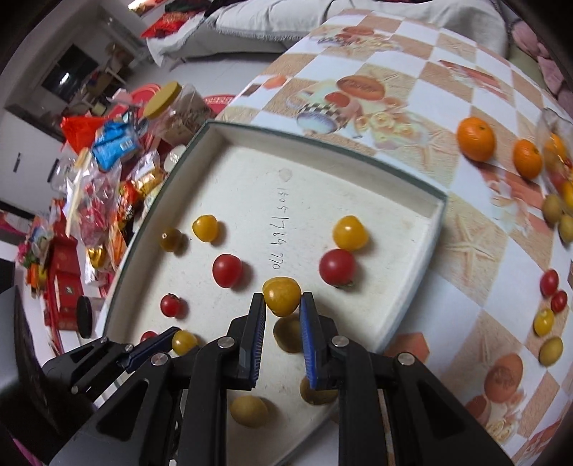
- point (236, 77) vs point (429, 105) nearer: point (429, 105)
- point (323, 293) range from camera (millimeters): 143
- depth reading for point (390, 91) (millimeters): 164
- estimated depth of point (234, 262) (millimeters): 150
